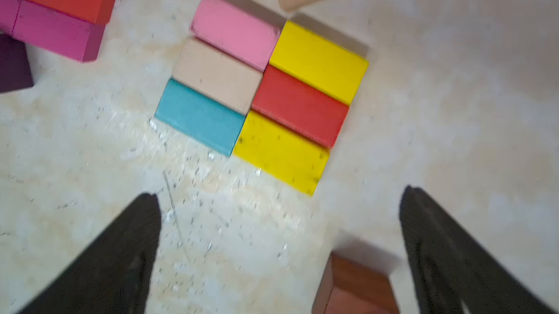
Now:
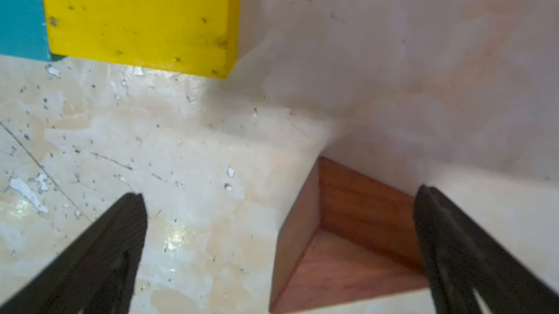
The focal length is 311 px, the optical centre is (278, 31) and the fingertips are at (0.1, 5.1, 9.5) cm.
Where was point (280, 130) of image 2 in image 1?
[320, 231]
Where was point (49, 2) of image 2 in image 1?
[243, 131]
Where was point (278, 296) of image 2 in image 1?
out of view
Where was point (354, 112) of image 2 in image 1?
[362, 233]
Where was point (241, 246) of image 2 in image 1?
[273, 299]
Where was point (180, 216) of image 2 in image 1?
[243, 266]
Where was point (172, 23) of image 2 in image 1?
[297, 162]
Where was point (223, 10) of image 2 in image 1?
[322, 166]
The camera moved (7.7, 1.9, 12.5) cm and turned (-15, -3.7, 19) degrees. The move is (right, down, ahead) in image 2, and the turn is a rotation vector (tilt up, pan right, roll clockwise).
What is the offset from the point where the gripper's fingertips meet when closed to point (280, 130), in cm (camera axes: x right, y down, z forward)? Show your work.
Match in image 1: (320, 231)
Lens distortion: small
With the camera's turn undone = (320, 231) rotated by (15, 3.7, -19) degrees = (379, 110)
Disparity in x = 379 - 280 = 99 px
Pixels from centre = 379 - 278 = 101 px
Depth = (focal length * move right - pixels from centre * move ahead) / disparity = (311 * 7.7 - 101 * 12.5) / 99 = (2394.7 - 1262.5) / 99 = 1132.2 / 99 = 11.4 cm
Right of the camera ~ 0.1 cm
Down from the camera ~ 3.4 cm
Offset = (right, down, depth) - fingertips = (0.1, 3.4, 11.4) - (0.1, 5.1, 9.5) = (0.0, -1.7, 1.9) cm
Between the fingers? no
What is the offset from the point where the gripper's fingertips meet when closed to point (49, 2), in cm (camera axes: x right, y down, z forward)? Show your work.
Match in image 1: (243, 131)
Lens distortion: small
With the camera's turn undone = (243, 131) rotated by (15, 3.7, -19) degrees = (284, 50)
Disparity in x = 284 - 49 = 235 px
Pixels from centre = 284 - 278 = 6 px
Depth = (focal length * move right - pixels from centre * move ahead) / disparity = (311 * 7.7 - 6 * 12.5) / 235 = (2394.7 - 75) / 235 = 2319.7 / 235 = 9.9 cm
Right of the camera = (x - centre x) * depth / focal length = (49 - 278) * 9.9 / 311 = -7.3 cm
Down from the camera = (y - centre y) * depth / focal length = (2 - 31) * 9.9 / 311 = -0.9 cm
Offset = (right, down, depth) - fingertips = (-7.3, -0.9, 9.9) - (0.1, 5.1, 9.5) = (-7.4, -6.0, 0.4) cm
Between the fingers? no
